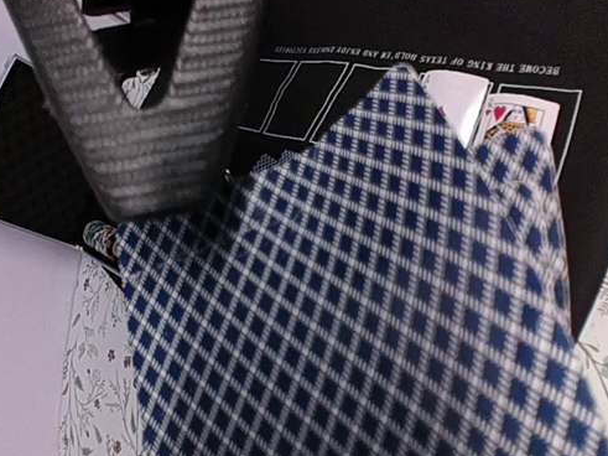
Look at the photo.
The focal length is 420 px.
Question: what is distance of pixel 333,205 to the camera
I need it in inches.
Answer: About 2.5 inches.

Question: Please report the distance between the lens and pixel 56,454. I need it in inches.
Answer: About 19.3 inches.

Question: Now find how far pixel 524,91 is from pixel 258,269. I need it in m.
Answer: Approximately 0.297 metres.

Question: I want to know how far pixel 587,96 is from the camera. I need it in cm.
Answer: It's 24.1 centimetres away.

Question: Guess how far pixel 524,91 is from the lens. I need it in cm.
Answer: 27.8 centimetres or so.

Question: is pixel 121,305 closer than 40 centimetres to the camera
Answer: No.

